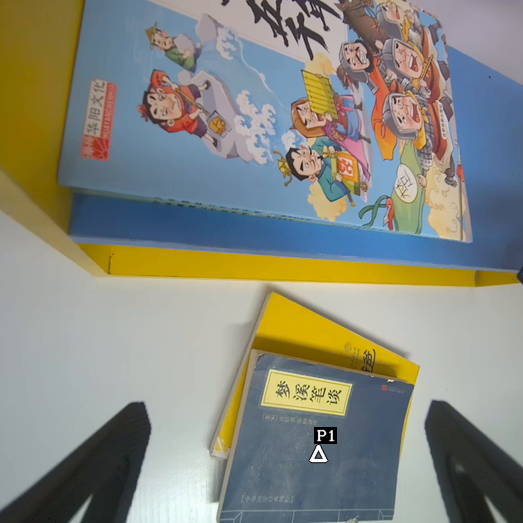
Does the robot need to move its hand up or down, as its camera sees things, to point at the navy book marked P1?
down
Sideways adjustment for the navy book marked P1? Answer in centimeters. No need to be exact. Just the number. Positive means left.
-3
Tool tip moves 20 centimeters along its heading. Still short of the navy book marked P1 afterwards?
No.
